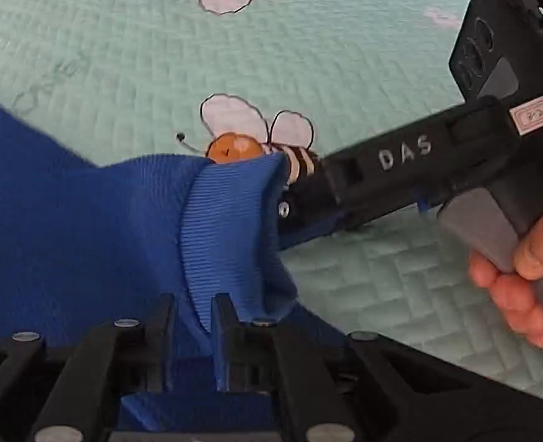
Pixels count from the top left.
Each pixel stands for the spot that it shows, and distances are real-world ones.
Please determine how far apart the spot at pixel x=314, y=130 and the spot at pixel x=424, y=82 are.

Just about 0.129 m.

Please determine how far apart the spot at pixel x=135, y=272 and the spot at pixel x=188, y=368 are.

Just about 0.059 m.

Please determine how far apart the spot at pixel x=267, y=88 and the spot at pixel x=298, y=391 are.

Just about 0.319 m.

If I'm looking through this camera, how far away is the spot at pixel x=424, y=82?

0.383 m or so.

